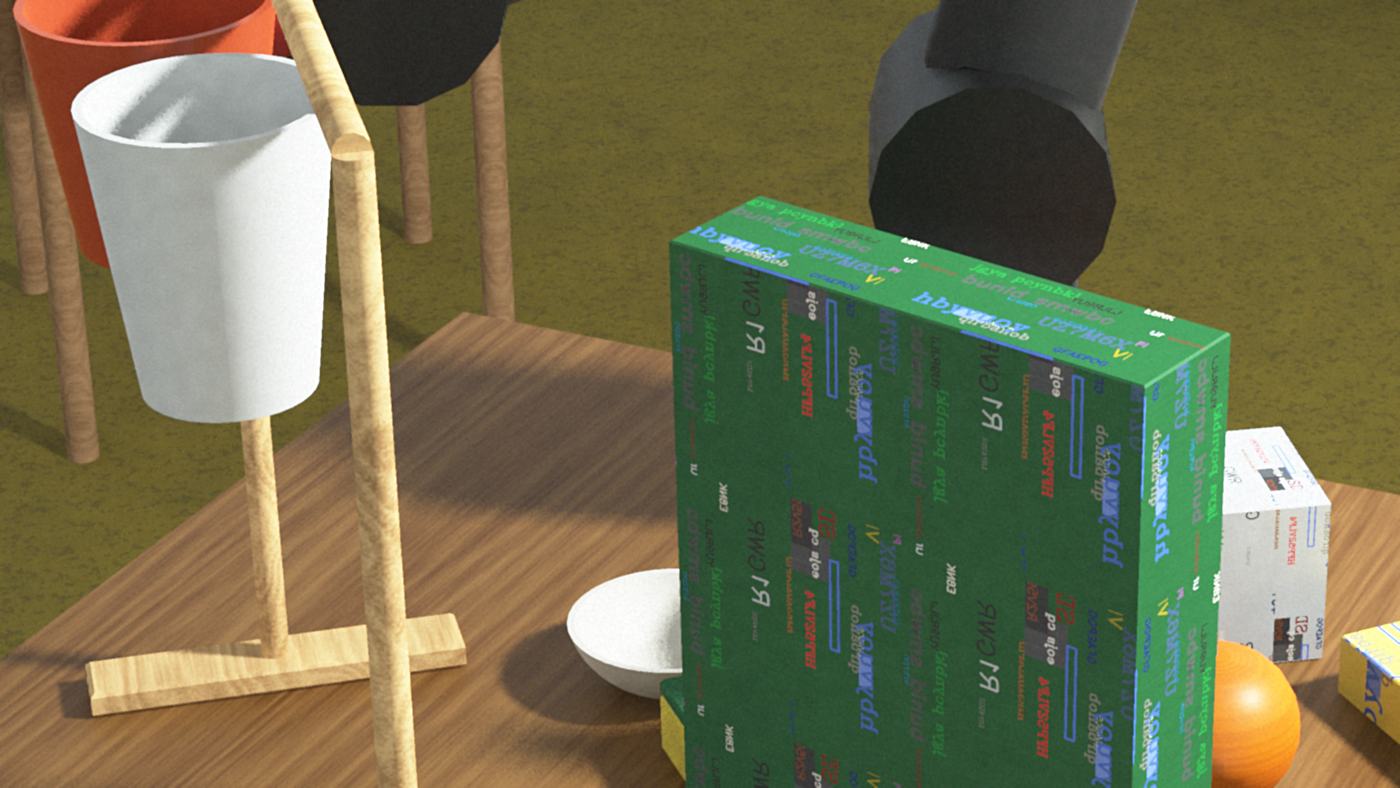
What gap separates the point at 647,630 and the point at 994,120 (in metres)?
0.266

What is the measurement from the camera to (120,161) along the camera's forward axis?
107.9 cm

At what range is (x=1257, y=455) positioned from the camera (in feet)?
5.102

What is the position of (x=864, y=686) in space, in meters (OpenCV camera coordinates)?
(0.059, 0.105, 1.303)

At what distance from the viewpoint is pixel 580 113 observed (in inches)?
153.82

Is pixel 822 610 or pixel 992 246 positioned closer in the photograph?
pixel 822 610

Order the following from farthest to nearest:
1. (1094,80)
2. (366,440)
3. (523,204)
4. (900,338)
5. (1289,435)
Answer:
1. (523,204)
2. (1289,435)
3. (1094,80)
4. (900,338)
5. (366,440)

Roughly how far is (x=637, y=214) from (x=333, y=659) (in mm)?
2130

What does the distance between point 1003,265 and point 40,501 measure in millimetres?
1706

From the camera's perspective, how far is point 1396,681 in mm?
1476

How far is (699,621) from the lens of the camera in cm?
134.8

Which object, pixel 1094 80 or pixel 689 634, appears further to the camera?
pixel 1094 80

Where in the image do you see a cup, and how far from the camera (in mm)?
(212, 228), 1085 mm

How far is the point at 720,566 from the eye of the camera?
133.0 centimetres

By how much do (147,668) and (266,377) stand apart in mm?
452

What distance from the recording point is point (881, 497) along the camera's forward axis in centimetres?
126.4

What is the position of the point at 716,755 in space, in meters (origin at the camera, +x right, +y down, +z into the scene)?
(0.006, 0.137, 1.368)

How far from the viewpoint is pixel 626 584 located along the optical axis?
5.154ft
